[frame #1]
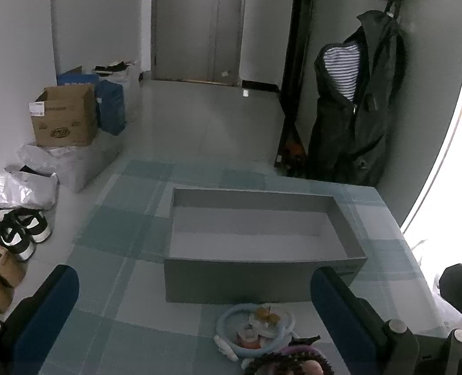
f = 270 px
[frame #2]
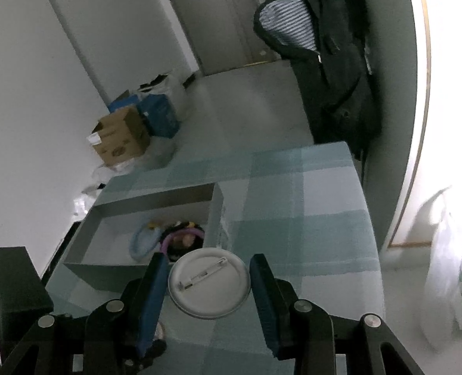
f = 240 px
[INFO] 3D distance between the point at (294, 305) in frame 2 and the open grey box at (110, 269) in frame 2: 19.0 centimeters
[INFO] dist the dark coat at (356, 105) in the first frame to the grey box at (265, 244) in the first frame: 41.5 centimeters
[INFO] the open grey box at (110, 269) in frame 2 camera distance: 20.0 centimeters
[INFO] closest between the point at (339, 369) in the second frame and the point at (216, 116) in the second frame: the point at (339, 369) in the second frame
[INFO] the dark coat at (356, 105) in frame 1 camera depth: 53.6 centimeters
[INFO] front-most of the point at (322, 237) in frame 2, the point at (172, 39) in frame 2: the point at (322, 237) in frame 2
